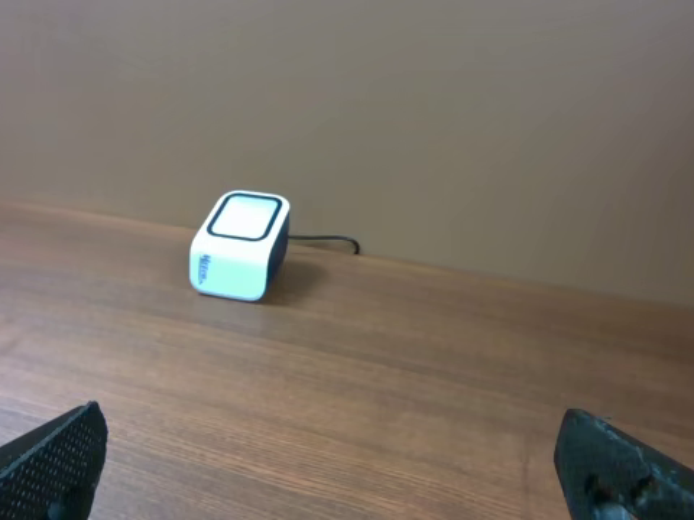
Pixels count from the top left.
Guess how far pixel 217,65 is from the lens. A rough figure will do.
23 in

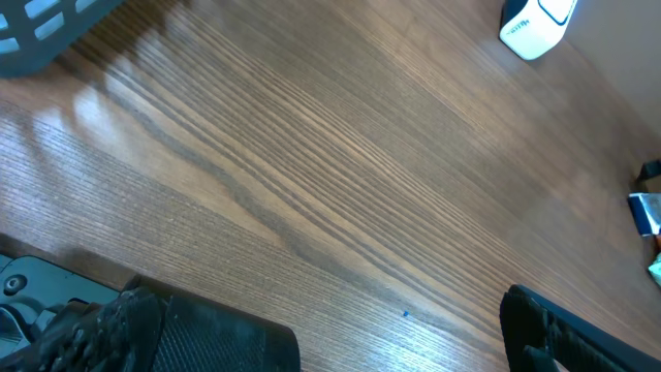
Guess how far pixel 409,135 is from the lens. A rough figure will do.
16 in

